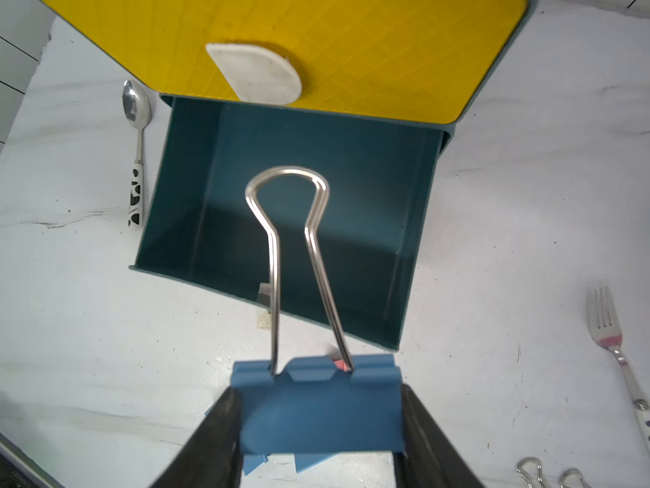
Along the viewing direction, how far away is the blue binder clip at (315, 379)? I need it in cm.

I'd estimate 8.1 centimeters.

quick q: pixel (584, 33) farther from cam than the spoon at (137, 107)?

no

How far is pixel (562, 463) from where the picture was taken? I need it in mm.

Maybe 249 millimeters.

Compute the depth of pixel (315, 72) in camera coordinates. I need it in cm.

I'd estimate 12.1 centimeters.

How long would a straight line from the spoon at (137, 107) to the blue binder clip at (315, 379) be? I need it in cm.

roughly 40.9 centimeters

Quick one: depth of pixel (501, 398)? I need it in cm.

I'd estimate 26.2 centimeters.

